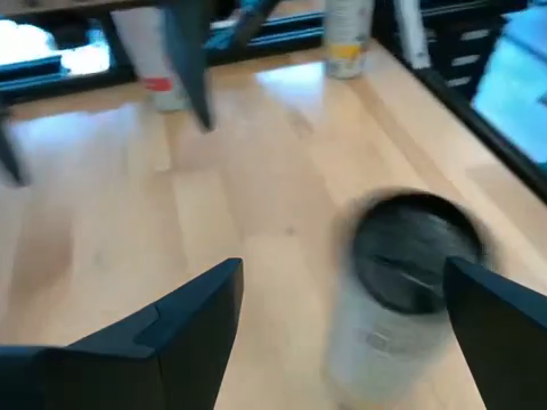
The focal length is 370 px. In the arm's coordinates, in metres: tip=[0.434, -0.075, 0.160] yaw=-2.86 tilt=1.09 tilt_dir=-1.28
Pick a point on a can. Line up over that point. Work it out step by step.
Can: at (348, 16)
Spot straight below the gripper: below the picture
Offset right in the picture ≈ 0.038 m
Offset up in the picture ≈ 0.398 m
Picture right, in the arm's axes = (cos(yaw), sin(yaw)) = (cos(-2.86), sin(-2.86)) = (-0.961, -0.278)
Picture up, in the arm's axes = (-sin(yaw), cos(yaw)) = (0.278, -0.961)
Move = offset right × picture right + offset up × picture up = 0.038 × (-0.961, -0.278) + 0.398 × (0.278, -0.961) = (0.074, -0.393) m
Target = tip + move = (0.434, -0.075) + (0.074, -0.393) = (0.508, -0.468) m
Distance to move = √(0.074² + (-0.393)²) = 0.400 m
Lined up to begin with (within 0.02 m)? 0.400 ≥ 0.02, so no
